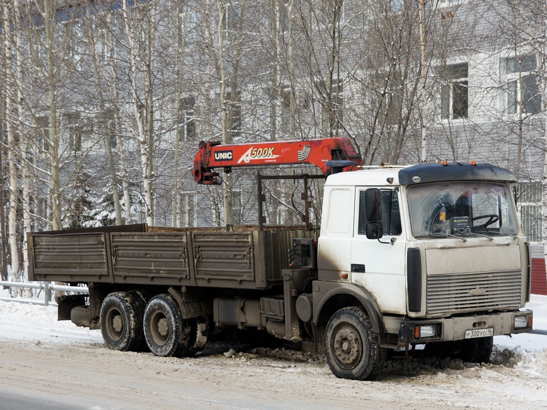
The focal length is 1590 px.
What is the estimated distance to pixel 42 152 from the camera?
136ft

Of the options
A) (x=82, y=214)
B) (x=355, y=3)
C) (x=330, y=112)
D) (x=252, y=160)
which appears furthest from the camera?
(x=82, y=214)

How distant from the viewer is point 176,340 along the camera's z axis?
919 inches

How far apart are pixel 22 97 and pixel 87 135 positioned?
11.4 ft

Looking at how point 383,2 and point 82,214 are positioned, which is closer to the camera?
point 383,2

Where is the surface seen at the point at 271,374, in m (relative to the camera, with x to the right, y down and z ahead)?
(-0.03, 2.13, 19.98)

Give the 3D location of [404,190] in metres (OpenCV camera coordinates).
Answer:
(1.50, -0.17, 18.27)

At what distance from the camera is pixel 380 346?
18367 millimetres

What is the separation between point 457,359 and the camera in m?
20.7

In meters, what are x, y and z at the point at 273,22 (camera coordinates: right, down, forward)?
(0.00, -4.33, 37.78)

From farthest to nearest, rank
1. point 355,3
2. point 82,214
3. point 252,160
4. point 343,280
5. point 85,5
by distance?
point 82,214 → point 85,5 → point 355,3 → point 252,160 → point 343,280

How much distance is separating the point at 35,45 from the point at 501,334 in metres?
28.3

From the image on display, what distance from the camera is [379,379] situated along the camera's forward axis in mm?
18976

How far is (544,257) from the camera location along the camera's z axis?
133 feet

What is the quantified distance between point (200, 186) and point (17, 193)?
284 inches

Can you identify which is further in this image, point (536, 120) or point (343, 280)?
point (536, 120)

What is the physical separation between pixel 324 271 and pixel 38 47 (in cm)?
2687

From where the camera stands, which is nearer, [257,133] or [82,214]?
[257,133]

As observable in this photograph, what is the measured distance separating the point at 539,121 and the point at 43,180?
41.1 ft

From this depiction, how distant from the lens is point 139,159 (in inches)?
1983

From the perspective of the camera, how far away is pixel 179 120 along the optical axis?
42.3 m

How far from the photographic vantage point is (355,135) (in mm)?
31787

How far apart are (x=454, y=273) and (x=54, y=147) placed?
24275 millimetres
